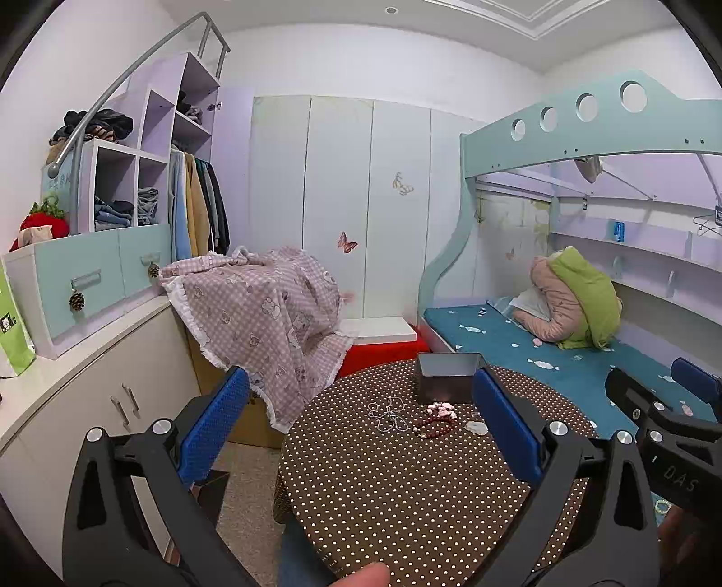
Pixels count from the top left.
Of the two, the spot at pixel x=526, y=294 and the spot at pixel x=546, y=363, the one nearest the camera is the spot at pixel x=546, y=363.
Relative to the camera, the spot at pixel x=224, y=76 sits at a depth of 1.262 meters.
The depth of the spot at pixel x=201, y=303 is 0.936 meters.
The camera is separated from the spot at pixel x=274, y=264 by 1.183 meters.
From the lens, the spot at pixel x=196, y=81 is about 1.025 meters away.
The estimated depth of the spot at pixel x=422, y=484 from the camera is 0.308 meters.
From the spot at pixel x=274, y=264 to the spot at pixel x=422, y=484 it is 1.064 meters.
